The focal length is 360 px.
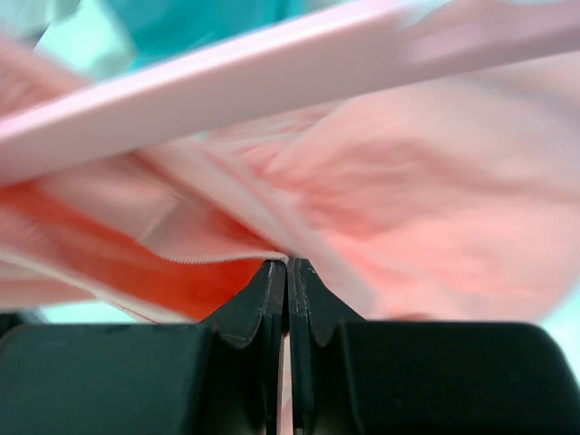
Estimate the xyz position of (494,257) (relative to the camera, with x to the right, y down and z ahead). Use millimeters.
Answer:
(161, 32, 274)

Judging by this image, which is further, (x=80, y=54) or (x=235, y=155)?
(x=80, y=54)

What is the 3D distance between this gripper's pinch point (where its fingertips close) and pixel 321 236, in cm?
15.4

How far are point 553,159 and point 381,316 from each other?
183 millimetres

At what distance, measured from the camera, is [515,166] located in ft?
0.932

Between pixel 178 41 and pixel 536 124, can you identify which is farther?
pixel 178 41

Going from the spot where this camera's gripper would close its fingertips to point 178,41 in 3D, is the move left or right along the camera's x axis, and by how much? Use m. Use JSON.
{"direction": "left", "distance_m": 0.108}

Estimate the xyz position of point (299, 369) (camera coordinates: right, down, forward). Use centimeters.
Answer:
(0.3, 3.1, 7.3)

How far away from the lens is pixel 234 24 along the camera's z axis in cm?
35.9

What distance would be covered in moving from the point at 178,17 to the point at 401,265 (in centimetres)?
30.6

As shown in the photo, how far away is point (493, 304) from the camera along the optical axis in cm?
26.7

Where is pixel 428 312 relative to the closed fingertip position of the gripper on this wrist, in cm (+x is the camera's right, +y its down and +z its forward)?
(11.1, 5.5, 13.0)

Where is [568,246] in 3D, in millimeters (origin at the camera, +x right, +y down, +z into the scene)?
(209, 22, 261)

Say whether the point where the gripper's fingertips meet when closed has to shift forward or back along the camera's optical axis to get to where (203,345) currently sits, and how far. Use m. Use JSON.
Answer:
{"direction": "back", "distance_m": 0.111}

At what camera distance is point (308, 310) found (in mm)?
89

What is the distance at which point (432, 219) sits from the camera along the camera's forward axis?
11.56 inches

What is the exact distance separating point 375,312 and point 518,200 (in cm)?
14.3

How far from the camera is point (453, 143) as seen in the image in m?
0.298

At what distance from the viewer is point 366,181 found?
0.971 ft

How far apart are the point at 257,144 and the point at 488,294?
22.2 cm

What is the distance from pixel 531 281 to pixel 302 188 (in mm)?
187

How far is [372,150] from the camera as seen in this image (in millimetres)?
289

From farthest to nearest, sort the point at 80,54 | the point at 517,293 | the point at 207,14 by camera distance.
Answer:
the point at 80,54, the point at 207,14, the point at 517,293

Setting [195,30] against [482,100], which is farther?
[195,30]

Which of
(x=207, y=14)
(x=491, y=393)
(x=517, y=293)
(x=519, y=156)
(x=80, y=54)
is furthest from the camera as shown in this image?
(x=80, y=54)

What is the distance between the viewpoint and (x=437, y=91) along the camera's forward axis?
296 millimetres
